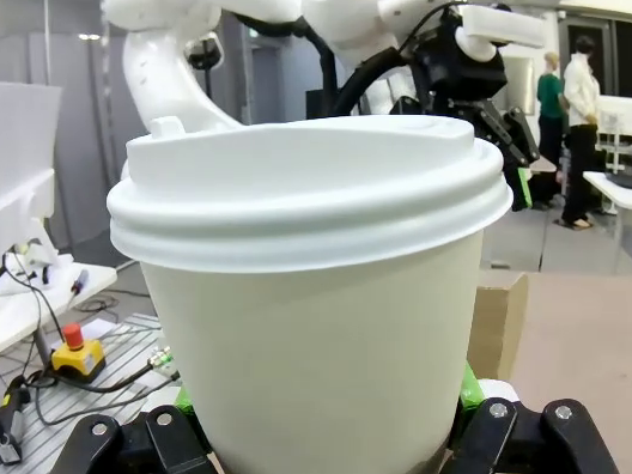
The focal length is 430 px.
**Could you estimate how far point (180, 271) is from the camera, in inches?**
Roughly 2.7 inches.

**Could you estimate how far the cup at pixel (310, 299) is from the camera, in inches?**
Roughly 2.6 inches.

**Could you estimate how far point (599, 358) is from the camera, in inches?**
Roughly 17.9 inches.

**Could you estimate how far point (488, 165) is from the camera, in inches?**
Roughly 2.8 inches.

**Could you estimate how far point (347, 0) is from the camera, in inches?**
Roughly 15.8 inches.

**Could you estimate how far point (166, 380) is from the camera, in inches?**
Roughly 25.8 inches.

